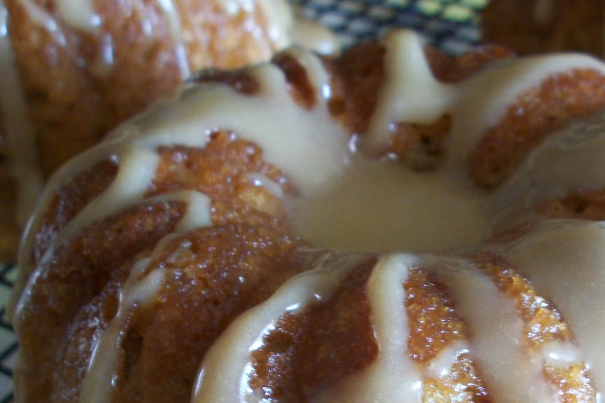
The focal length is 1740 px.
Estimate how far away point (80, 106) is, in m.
0.299
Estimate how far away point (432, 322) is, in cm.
21.2
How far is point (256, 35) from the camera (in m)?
0.324
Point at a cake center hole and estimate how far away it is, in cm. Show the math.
Position in the image: (391, 210)
Edge pixels: (290, 210), (485, 207)
Size in the image = √((485 − 290)² + (210 − 207)²) = 195 px
Physical size ≈ 2.8 cm
Depth = focal length × physical size ÷ size in the image = 1740 × 2.8 ÷ 195 = 25.0 cm
